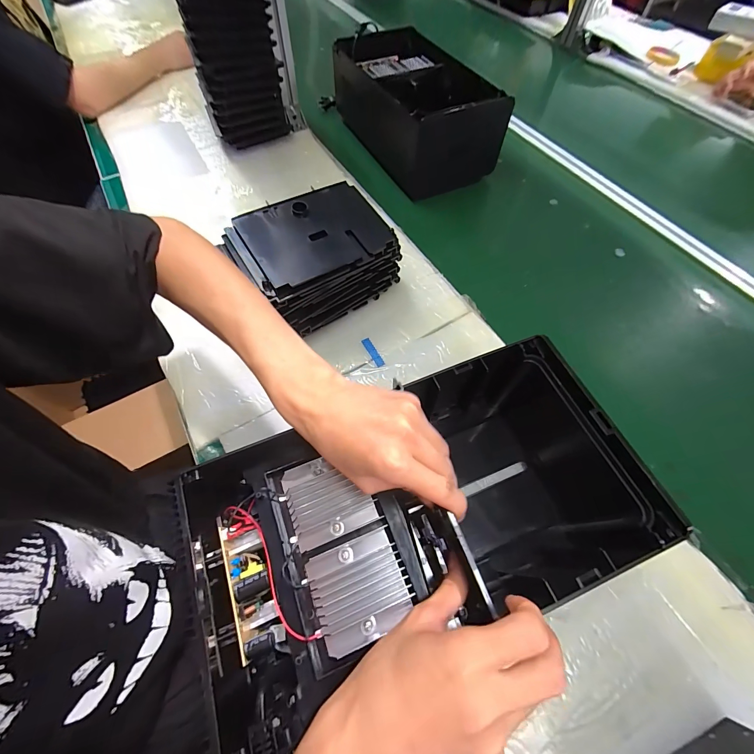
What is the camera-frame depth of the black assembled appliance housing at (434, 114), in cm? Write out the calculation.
Edge pixels: (335, 104), (514, 104)
Real size parallel to the image plane ≈ 35.9 cm
Apparent size = 514 − 335 = 179 px
Focal length ≈ 340 px
Distance from the camera = focal length × real size ÷ apparent size = 340 × 35.9 ÷ 179 = 68.2 cm
